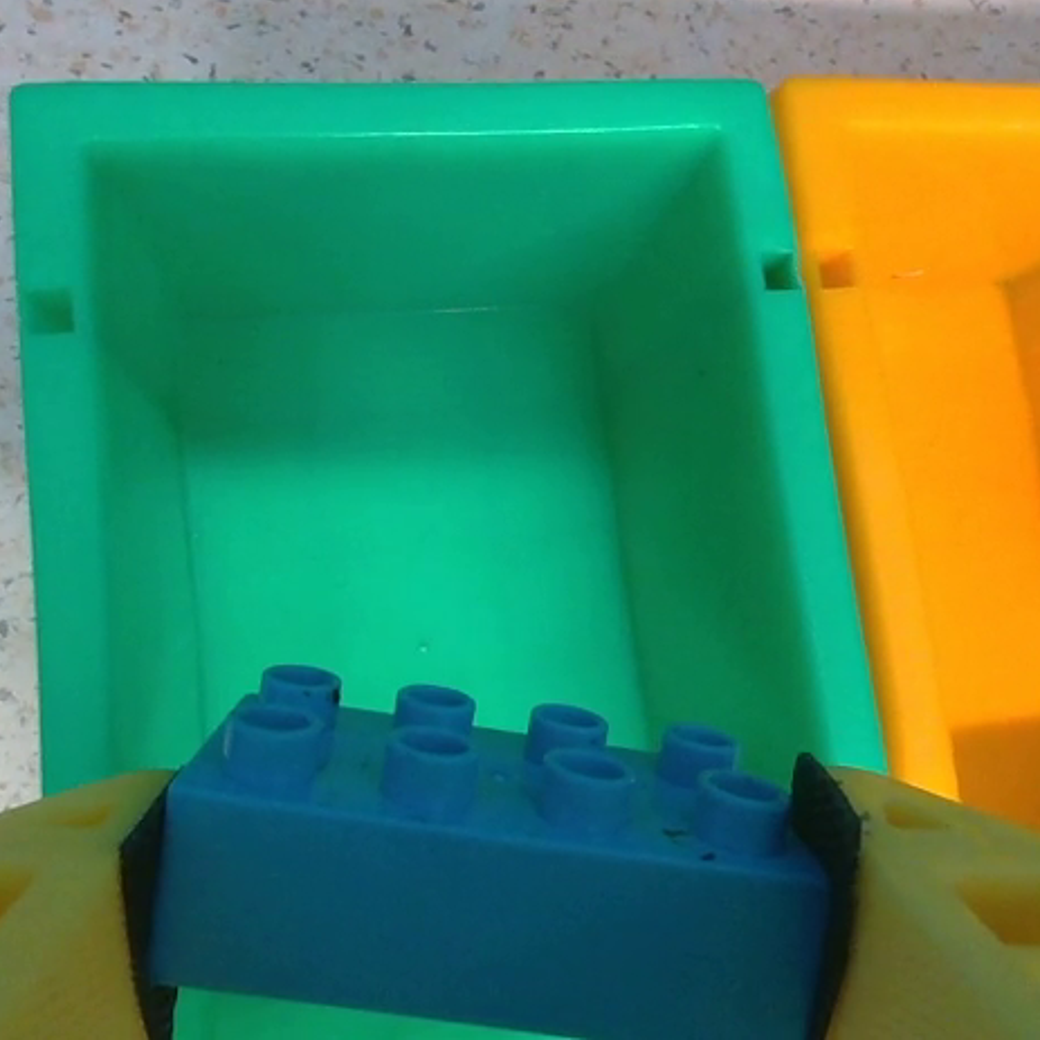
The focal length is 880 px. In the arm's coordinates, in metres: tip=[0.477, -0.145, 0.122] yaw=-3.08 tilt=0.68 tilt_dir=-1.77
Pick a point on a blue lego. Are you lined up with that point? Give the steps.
Blue lego: pixel (479, 850)
Where the gripper would land if lowered straight down: (490, 820)
Gap right in the picture ≈ -0.005 m
Gap up in the picture ≈ 0.000 m
Picture right, in the arm's axes = (cos(yaw), sin(yaw)) = (cos(-3.08), sin(-3.08)) = (-0.998, -0.062)
Picture up, in the arm's axes = (-sin(yaw), cos(yaw)) = (0.062, -0.998)
Move = gap right · picture right + gap up · picture up = -0.005 · (-0.998, -0.062) + 0.000 · (0.062, -0.998) = (0.005, 0.000) m
Target = tip + move = (0.477, -0.145) + (0.005, 0.000) = (0.482, -0.145) m
Distance to move = √(0.005² + 0.000²) = 0.005 m
Lined up (within 0.02 m)? 0.005 < 0.02, so yes
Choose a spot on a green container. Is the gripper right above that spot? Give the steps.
Green container: pixel (52, 524)
Where the gripper would land if lowered straight down: (490, 820)
Gap right in the picture ≈ -0.054 m
Gap up in the picture ≈ 0.034 m
Picture right, in the arm's axes = (cos(yaw), sin(yaw)) = (cos(-3.08), sin(-3.08)) = (-0.998, -0.062)
Picture up, in the arm's axes = (-sin(yaw), cos(yaw)) = (0.062, -0.998)
Move = gap right · picture right + gap up · picture up = -0.054 · (-0.998, -0.062) + 0.034 · (0.062, -0.998) = (0.056, -0.031) m
Target = tip + move = (0.477, -0.145) + (0.056, -0.031) = (0.533, -0.176) m
Distance to move = √(0.056² + (-0.031)²) = 0.064 m
Lined up (within 0.02 m)? 0.064 ≥ 0.02, so no
